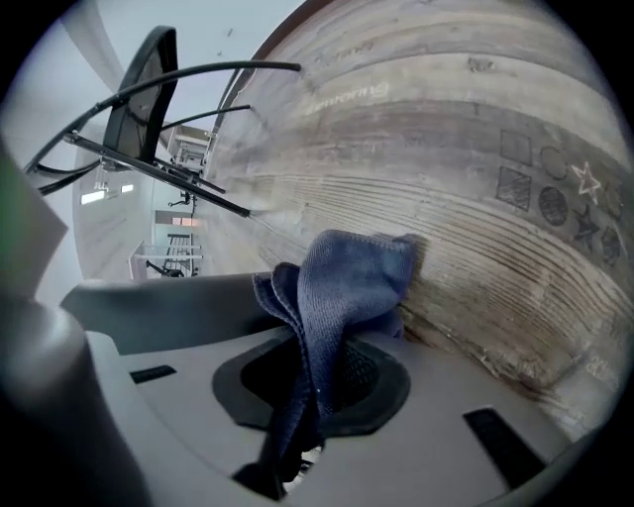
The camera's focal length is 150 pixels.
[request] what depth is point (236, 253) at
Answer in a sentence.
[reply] It's roughly 18.5 inches from the lens.
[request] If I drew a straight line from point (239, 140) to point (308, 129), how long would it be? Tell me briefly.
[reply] Around 23.5 inches.
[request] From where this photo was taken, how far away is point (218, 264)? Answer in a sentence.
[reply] It's about 28.8 inches away.
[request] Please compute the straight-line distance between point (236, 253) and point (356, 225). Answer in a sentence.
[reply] I get 17.3 inches.
